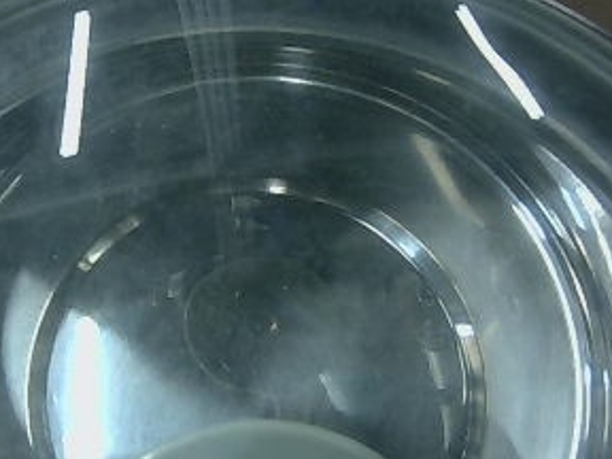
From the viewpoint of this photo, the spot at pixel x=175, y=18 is 19.6 cm away.
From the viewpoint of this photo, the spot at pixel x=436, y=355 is 27.8 cm away.
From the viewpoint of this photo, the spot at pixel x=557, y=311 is 25.0 cm away.
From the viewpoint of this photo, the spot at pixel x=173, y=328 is 27.5 cm away.
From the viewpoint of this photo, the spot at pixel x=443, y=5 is 19.1 cm away.
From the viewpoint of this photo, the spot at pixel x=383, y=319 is 27.7 cm away.
